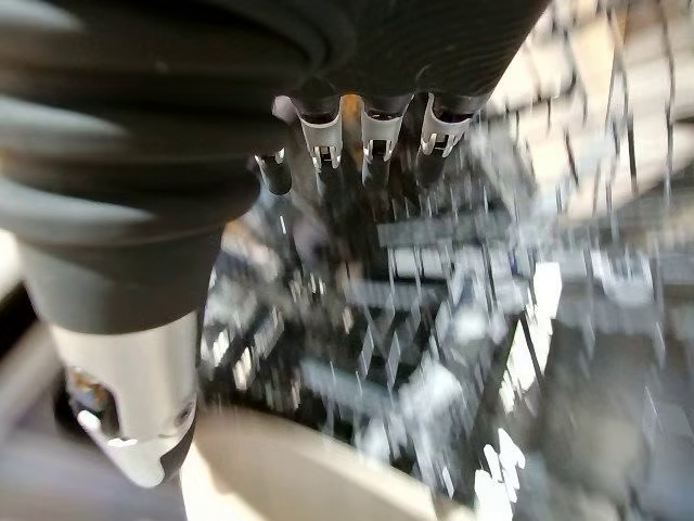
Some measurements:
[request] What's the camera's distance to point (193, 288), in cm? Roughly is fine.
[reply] ~7 cm
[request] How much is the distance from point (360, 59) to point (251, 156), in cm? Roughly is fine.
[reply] ~3 cm
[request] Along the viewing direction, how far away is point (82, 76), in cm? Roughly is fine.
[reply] ~4 cm
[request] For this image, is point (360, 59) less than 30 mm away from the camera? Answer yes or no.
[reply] no
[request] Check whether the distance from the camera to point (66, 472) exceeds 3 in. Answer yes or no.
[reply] yes
